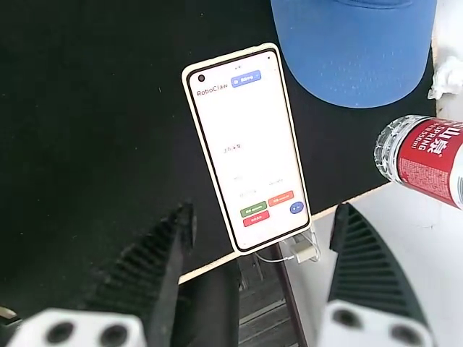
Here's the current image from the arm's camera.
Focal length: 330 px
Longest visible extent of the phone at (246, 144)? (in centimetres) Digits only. 16.5
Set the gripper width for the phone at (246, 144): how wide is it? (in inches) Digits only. 3.1
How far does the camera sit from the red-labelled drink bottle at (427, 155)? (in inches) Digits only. 10.0
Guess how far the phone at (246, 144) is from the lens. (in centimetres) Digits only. 26.3
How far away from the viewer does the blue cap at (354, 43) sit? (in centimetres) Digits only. 23.7
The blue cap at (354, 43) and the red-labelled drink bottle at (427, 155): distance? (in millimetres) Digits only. 103
